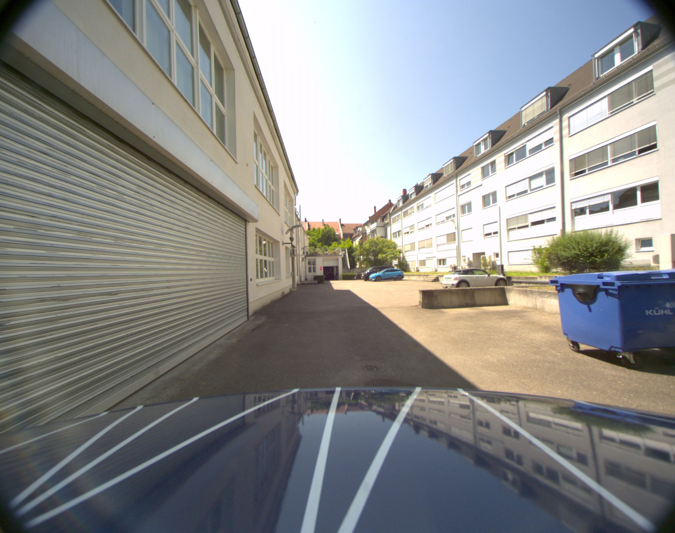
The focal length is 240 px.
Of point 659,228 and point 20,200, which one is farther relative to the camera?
point 659,228

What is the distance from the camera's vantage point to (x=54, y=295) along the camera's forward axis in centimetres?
221

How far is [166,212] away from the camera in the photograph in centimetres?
381

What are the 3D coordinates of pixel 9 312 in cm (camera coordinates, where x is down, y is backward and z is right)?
(34, -189, -263)

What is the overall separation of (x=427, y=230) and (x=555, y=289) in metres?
33.8

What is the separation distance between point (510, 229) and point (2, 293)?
1090 inches

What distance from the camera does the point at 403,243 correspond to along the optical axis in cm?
4422

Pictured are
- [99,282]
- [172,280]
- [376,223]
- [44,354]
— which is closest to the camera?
[44,354]

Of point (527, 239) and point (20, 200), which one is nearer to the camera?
point (20, 200)

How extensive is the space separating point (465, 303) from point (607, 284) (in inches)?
198

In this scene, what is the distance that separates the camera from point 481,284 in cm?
1376

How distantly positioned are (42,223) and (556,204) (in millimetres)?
25195

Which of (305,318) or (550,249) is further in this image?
(550,249)

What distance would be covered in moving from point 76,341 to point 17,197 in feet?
4.58

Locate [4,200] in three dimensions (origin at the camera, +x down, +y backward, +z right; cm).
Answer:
(-54, -188, -265)

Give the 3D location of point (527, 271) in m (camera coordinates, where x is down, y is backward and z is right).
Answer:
(0.16, -20.32, 16.17)

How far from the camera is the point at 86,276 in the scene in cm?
254

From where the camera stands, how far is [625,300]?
312cm

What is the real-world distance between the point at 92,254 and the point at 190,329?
2241 mm

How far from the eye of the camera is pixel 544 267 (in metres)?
16.8

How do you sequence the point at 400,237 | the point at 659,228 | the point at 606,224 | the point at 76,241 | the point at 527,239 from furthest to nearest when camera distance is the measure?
the point at 400,237 → the point at 527,239 → the point at 606,224 → the point at 659,228 → the point at 76,241

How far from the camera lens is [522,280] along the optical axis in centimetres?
1495

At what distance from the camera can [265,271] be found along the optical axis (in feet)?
38.0
